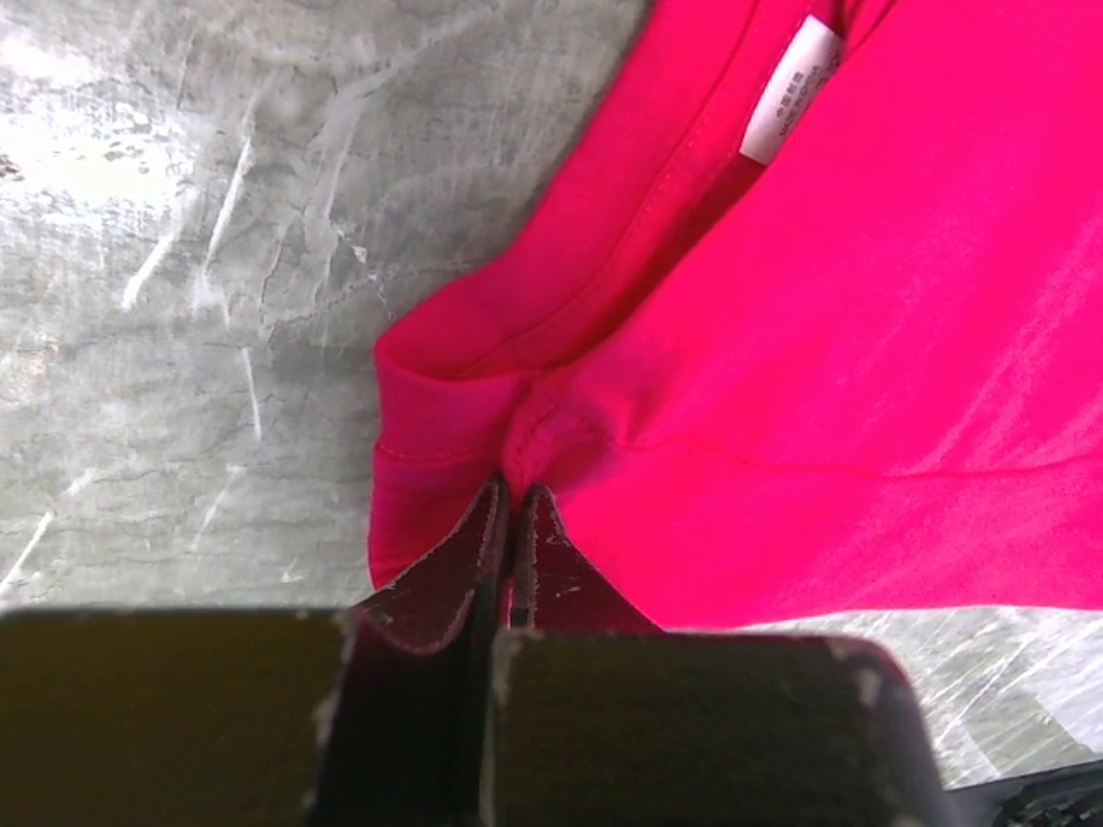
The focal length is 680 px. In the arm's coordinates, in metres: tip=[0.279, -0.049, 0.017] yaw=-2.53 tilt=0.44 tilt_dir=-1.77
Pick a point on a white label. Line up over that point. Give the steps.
White label: pixel (810, 61)
Where the gripper would land: (512, 475)
Offset right in the picture ≈ 0.057 m
Offset up in the picture ≈ 0.085 m
Picture right, in the arm's axes = (cos(yaw), sin(yaw)) = (cos(-2.53), sin(-2.53)) = (-0.819, -0.574)
Picture up, in the arm's axes = (-sin(yaw), cos(yaw)) = (0.574, -0.819)
Move = offset right × picture right + offset up × picture up = 0.057 × (-0.819, -0.574) + 0.085 × (0.574, -0.819) = (0.002, -0.102) m
Goal = tip + move = (0.279, -0.049) + (0.002, -0.102) = (0.281, -0.151) m
Distance to move = √(0.002² + (-0.102)²) = 0.102 m
Lined up before the move (within 0.02 m)? 0.102 ≥ 0.02, so no
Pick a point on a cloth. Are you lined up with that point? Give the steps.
Cloth: pixel (798, 386)
Where the gripper would land: (512, 475)
Offset right in the picture ≈ 0.072 m
Offset up in the picture ≈ 0.013 m
Picture right, in the arm's axes = (cos(yaw), sin(yaw)) = (cos(-2.53), sin(-2.53)) = (-0.819, -0.574)
Picture up, in the arm's axes = (-sin(yaw), cos(yaw)) = (0.574, -0.819)
Move = offset right × picture right + offset up × picture up = 0.072 × (-0.819, -0.574) + 0.013 × (0.574, -0.819) = (-0.052, -0.052) m
Goal = tip + move = (0.279, -0.049) + (-0.052, -0.052) = (0.227, -0.101) m
Distance to move = √((-0.052)² + (-0.052)²) = 0.074 m
Lined up (within 0.02 m)? 0.074 ≥ 0.02, so no
